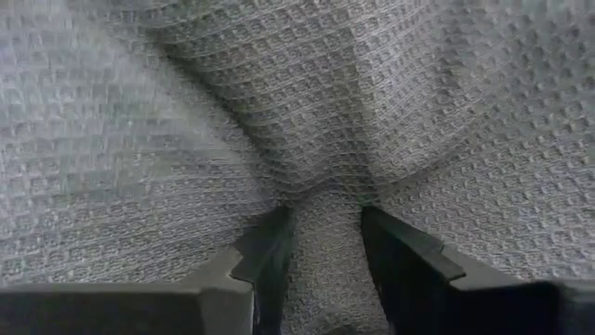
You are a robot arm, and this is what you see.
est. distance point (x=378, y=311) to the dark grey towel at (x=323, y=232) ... 0.033 m
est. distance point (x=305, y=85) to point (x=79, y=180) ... 0.075 m
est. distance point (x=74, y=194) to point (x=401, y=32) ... 0.112 m
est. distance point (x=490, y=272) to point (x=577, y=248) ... 0.059 m
